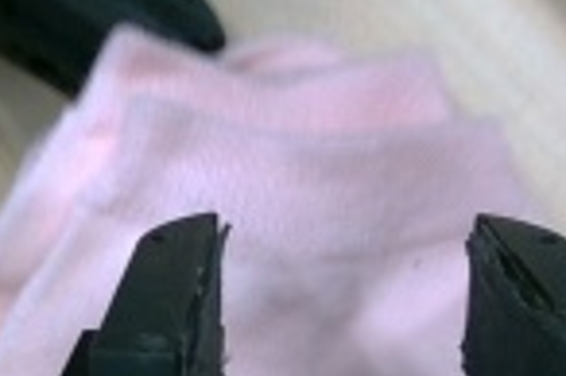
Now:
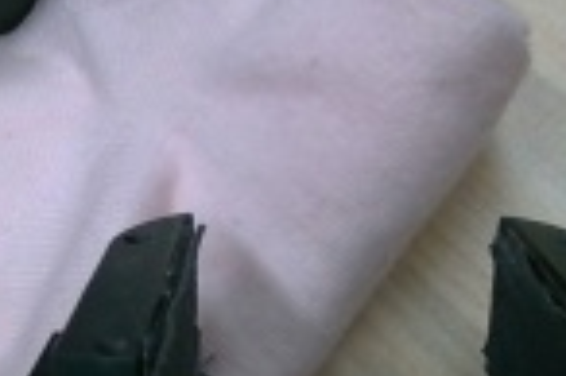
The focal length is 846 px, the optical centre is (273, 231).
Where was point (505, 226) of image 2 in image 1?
on the gripper
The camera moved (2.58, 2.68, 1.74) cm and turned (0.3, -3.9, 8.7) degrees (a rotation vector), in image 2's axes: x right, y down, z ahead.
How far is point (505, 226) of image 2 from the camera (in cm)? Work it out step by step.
Match in image 1: it moves with the camera, so can't triangulate
Estimated depth ~ 9.0 cm
